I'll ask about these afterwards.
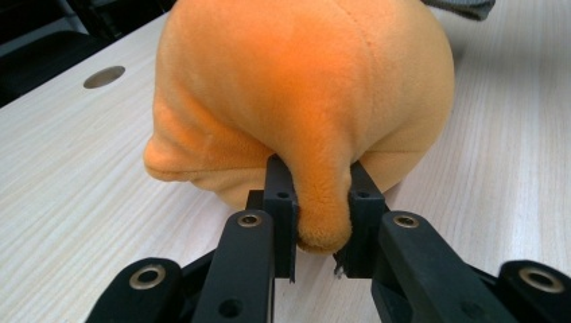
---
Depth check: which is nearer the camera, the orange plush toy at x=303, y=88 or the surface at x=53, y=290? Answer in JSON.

{"result": "orange plush toy at x=303, y=88"}

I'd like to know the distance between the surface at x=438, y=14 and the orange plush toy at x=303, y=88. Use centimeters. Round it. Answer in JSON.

{"result_cm": 30}

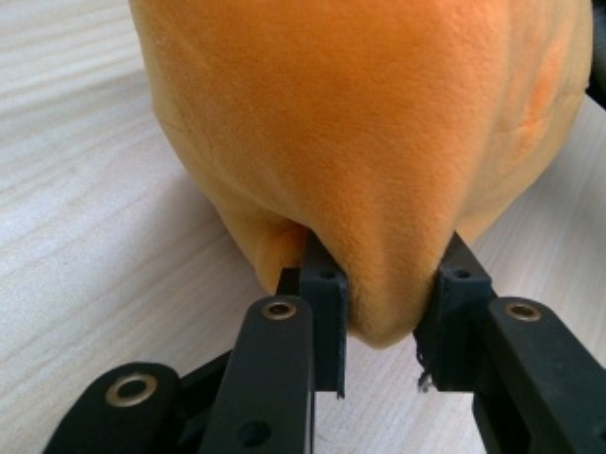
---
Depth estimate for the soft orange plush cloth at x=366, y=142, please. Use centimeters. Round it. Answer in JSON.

{"result_cm": 7}

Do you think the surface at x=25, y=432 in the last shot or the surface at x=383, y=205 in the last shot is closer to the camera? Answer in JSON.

{"result": "surface at x=383, y=205 in the last shot"}

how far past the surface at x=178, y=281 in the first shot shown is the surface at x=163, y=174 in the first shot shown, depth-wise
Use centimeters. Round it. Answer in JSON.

{"result_cm": 5}

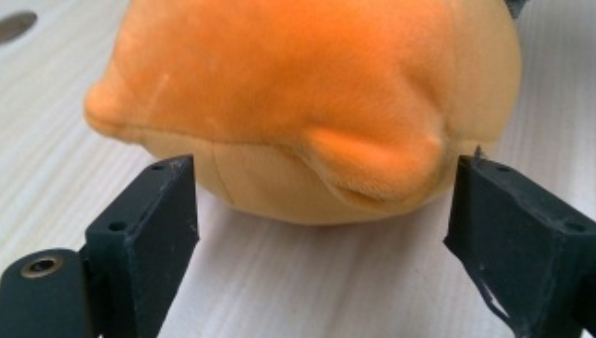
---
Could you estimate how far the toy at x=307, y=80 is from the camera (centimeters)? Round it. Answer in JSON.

{"result_cm": 10}

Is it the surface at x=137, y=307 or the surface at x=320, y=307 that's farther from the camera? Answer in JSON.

{"result": "surface at x=320, y=307"}

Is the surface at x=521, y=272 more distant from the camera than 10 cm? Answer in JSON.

{"result": false}

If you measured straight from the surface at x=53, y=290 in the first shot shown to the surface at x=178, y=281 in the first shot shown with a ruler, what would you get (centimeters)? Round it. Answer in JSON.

{"result_cm": 15}

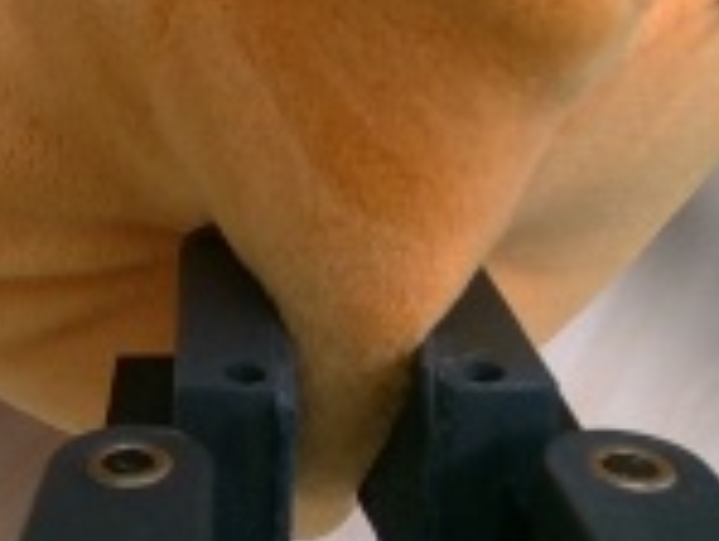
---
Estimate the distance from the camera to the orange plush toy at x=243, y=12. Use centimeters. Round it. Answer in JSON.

{"result_cm": 8}

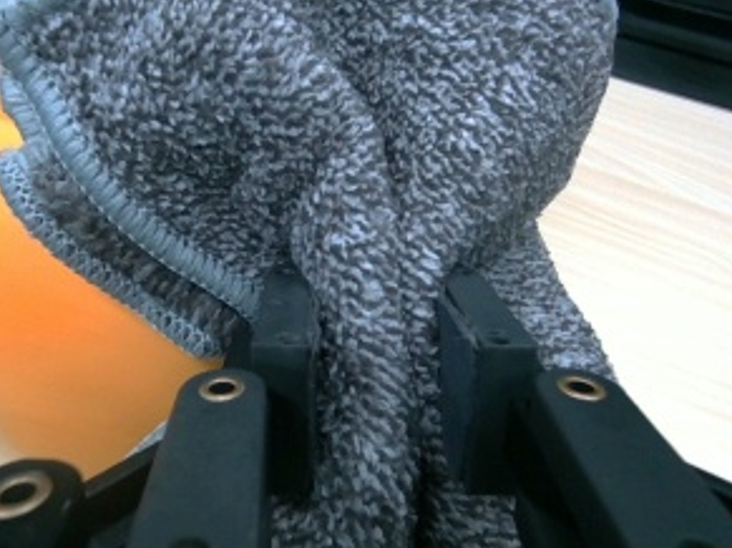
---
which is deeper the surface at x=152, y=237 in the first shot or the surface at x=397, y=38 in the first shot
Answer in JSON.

{"result": "surface at x=152, y=237 in the first shot"}

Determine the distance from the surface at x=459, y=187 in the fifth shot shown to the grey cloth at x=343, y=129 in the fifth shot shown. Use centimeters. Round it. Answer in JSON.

{"result_cm": 2}

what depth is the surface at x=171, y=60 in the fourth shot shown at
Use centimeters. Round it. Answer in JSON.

{"result_cm": 9}

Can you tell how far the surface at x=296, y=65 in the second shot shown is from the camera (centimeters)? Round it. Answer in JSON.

{"result_cm": 8}

